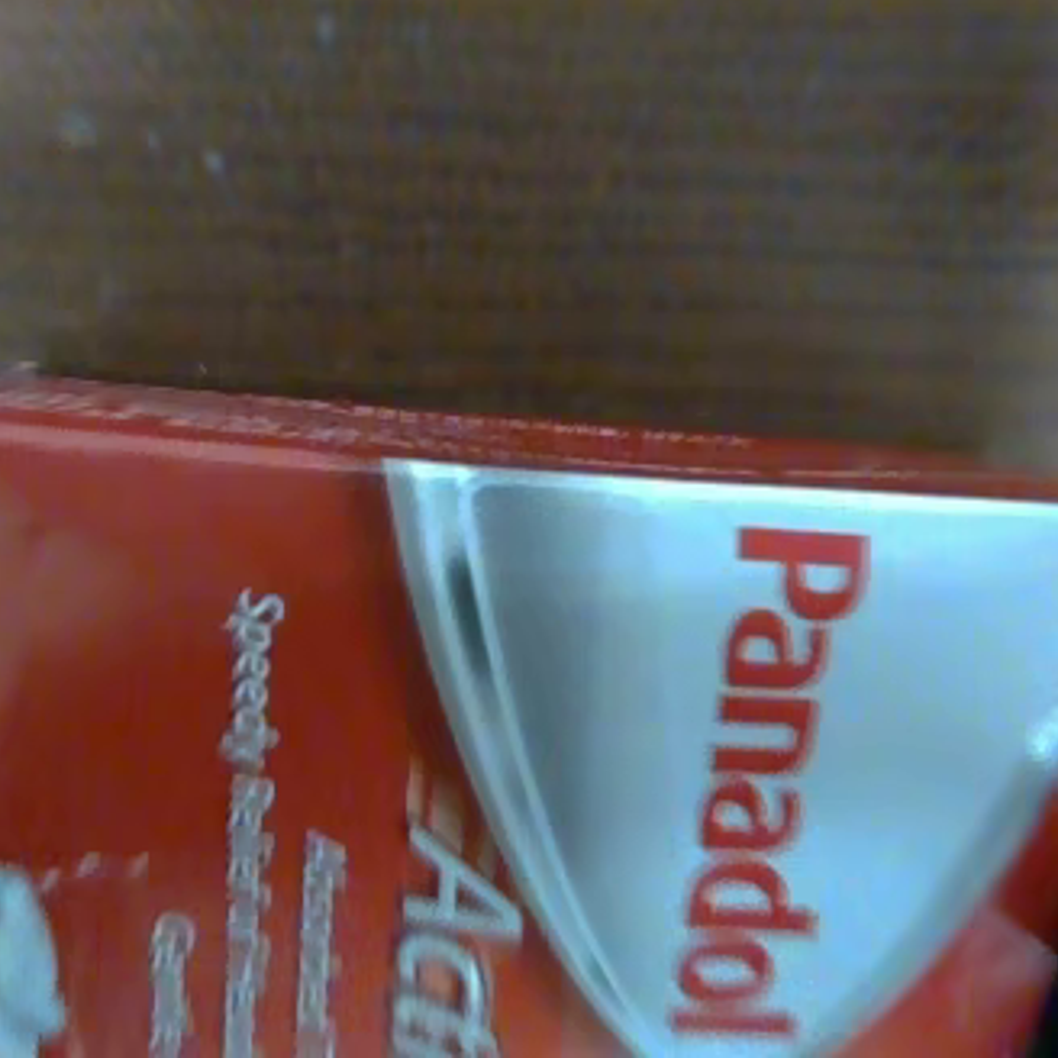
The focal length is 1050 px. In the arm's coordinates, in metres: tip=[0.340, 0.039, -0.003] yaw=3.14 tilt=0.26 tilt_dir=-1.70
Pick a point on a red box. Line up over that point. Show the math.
Red box: pixel (475, 733)
Going straight down, the gripper lands at: (453, 786)
Offset right in the picture ≈ 0.000 m
Offset up in the picture ≈ 0.022 m
Picture right, in the arm's axes = (cos(yaw), sin(yaw)) = (cos(3.14), sin(3.14)) = (-1.000, 0.002)
Picture up, in the arm's axes = (-sin(yaw), cos(yaw)) = (-0.002, -1.000)
Move = offset right × picture right + offset up × picture up = 0.000 × (-1.000, 0.002) + 0.022 × (-0.002, -1.000) = (0.000, -0.022) m
Goal = tip + move = (0.340, 0.039) + (0.000, -0.022) = (0.340, 0.017) m
Distance to move = √(0.000² + (-0.022)²) = 0.022 m
Lined up to begin with (within 0.02 m)? 0.022 ≥ 0.02, so no
